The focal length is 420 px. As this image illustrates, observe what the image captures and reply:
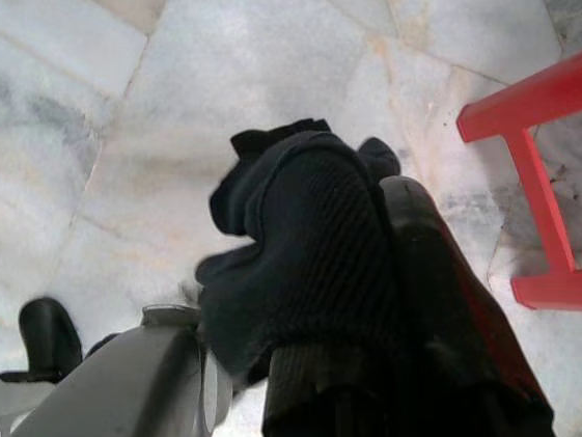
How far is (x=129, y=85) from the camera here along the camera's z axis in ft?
2.091

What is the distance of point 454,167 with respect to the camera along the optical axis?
65.4cm

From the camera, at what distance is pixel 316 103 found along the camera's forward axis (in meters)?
0.647

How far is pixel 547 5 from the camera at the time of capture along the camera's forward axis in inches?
26.38

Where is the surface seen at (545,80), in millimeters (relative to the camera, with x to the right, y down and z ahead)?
(305, -166, 496)

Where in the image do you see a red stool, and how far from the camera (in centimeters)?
(537, 191), 56.1 centimeters

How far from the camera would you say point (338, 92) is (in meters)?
0.649

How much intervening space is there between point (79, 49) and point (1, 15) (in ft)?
0.405

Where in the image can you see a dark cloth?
(301, 256)

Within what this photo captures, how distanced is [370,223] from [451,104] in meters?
0.662

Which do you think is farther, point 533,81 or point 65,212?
point 65,212

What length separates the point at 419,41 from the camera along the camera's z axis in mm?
658

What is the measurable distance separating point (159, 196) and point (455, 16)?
545 millimetres

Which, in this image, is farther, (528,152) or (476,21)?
(476,21)

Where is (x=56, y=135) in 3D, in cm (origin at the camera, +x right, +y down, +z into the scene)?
(-34.9, -12.3, 63.0)

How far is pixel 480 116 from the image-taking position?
0.606m

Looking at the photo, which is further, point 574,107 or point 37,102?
point 37,102

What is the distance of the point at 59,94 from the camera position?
0.633 metres

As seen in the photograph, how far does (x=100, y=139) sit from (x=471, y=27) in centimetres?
60.4
